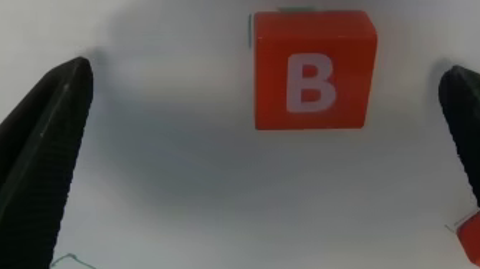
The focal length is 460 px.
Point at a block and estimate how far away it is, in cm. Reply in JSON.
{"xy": [315, 46], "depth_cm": 11.2}
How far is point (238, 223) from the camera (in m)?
0.170
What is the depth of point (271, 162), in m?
0.153
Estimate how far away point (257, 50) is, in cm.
11.4
